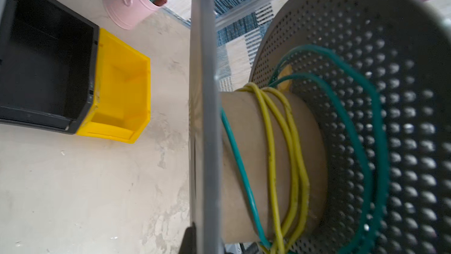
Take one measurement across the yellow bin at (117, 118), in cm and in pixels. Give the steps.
True size ≈ 18.3 cm
Edge pixels: (110, 139), (130, 47)
Size in the image = sqrt((130 - 110)^2 + (139 - 47)^2) = 94 px
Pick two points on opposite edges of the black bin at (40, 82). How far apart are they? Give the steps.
True size ≈ 18.5 cm
Edge pixels: (26, 126), (62, 5)
Size in the image = sqrt((62 - 26)^2 + (126 - 5)^2) = 126 px
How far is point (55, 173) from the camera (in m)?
0.335
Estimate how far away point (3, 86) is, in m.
0.298
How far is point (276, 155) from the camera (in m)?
0.093
